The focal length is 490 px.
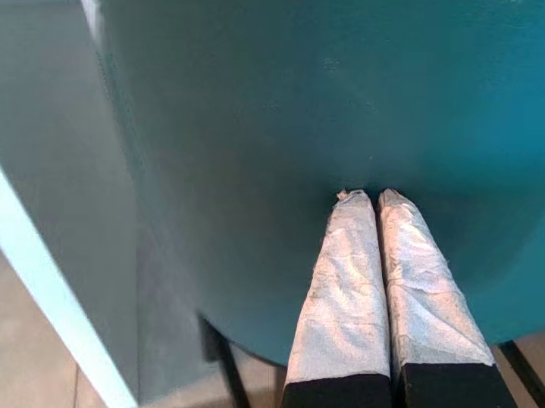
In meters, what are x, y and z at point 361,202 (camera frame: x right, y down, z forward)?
(0.025, 0.000, 0.136)

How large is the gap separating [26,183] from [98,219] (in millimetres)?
255

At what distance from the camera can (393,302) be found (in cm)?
9.6

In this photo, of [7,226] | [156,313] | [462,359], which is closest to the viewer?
[462,359]

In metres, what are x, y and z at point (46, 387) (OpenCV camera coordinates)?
(-0.372, 0.308, 0.851)

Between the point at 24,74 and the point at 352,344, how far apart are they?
1.905 feet

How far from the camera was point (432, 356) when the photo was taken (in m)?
0.083

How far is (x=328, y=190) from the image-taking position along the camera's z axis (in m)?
0.150

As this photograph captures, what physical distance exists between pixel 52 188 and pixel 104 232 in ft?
0.701

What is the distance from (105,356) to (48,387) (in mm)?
238

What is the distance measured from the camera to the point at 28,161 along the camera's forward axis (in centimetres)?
53.5

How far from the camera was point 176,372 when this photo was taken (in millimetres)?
854

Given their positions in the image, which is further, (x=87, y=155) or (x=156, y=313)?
(x=156, y=313)

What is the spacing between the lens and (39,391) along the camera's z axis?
0.845 meters

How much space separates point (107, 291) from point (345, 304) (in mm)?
709

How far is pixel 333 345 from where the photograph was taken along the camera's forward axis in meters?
0.089

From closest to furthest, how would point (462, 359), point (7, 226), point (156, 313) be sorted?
point (462, 359), point (7, 226), point (156, 313)

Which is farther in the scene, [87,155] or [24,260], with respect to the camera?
[87,155]

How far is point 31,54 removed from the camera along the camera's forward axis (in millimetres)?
604

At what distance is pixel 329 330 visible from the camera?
9.2 cm

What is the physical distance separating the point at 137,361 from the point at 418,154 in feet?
2.725

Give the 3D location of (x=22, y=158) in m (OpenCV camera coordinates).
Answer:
(-0.244, -0.044, 0.523)

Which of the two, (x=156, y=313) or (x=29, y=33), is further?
(x=156, y=313)
